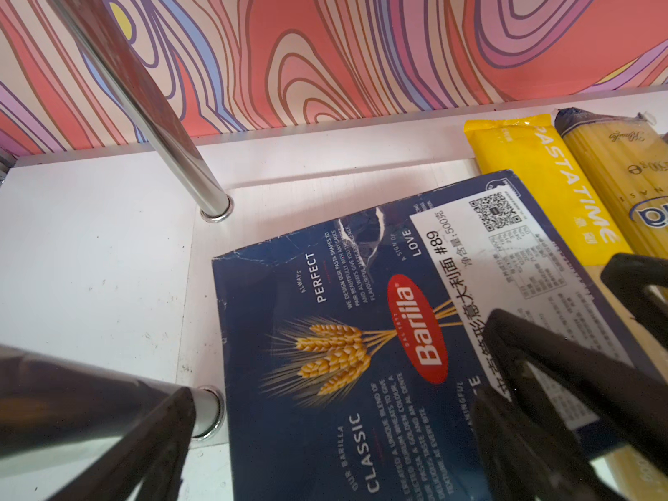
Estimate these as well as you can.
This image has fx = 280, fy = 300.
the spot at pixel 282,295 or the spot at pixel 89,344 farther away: The spot at pixel 89,344.
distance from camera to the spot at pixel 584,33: 0.373 m.
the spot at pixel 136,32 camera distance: 0.306 m.
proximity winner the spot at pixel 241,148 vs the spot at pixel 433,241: The spot at pixel 433,241.
